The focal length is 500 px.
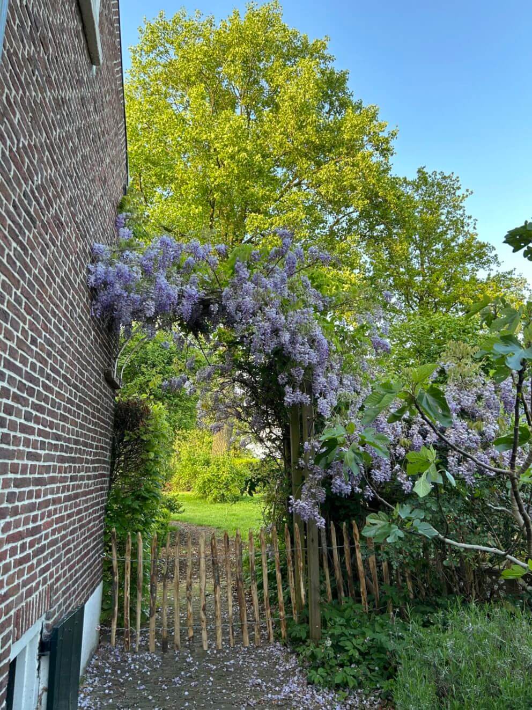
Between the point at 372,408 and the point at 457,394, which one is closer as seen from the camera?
the point at 372,408

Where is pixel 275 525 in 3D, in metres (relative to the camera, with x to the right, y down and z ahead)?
(0.10, 1.75, 5.14)

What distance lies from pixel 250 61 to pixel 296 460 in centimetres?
1380

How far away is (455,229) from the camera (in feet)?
58.1

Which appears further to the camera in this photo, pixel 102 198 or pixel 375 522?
pixel 102 198

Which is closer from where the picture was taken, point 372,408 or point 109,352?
point 372,408

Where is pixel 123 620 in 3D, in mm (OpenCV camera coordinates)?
(-1396, 2604, 4902)

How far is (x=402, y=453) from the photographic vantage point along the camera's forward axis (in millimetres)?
4453

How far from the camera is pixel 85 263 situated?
3787 millimetres

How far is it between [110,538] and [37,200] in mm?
4075

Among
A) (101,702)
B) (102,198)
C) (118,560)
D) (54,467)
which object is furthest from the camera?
(118,560)

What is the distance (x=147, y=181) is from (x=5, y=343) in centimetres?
1377

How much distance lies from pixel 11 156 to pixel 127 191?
4114mm

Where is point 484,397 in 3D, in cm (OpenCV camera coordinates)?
(186, 36, 427)

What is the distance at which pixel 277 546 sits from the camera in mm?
4914

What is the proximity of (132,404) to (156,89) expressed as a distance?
41.0ft

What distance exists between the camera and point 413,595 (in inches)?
175

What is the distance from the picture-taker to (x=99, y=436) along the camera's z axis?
4766 millimetres

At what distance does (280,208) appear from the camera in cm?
1327

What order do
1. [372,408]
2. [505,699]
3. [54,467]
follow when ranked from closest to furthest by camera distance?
[372,408], [505,699], [54,467]

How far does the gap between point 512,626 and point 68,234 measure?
3710mm

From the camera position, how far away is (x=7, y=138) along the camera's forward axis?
6.68ft

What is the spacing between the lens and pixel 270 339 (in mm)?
4555
